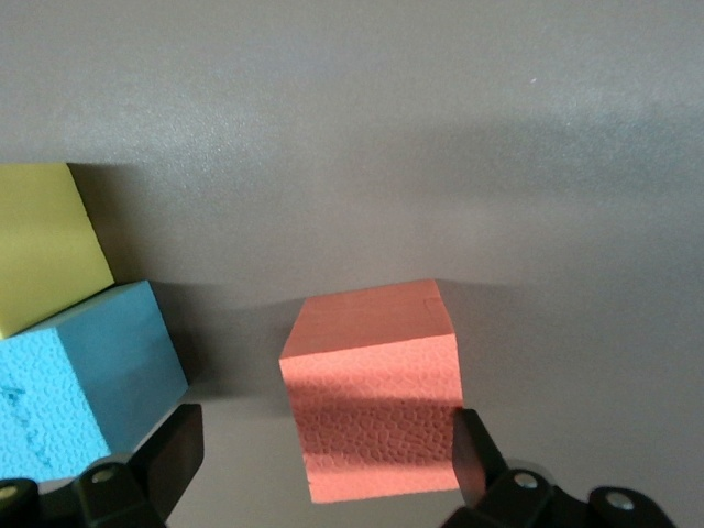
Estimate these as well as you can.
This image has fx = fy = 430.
How do I get my jaws over to the orange block at pixel (x=375, y=384)? Need all three directions. Tell me briefly. Roughly 1.7 centimetres right, 2.5 centimetres up and 2.0 centimetres back.
What left-right shift would put the TCP in line with the light blue block at pixel (x=89, y=384)? Tell me briefly. Approximately 8.7 centimetres left.
Up or down, going by the wrist camera, to point the end effector at the light blue block at pixel (x=89, y=384)? Tell me briefly. Move up in the image.
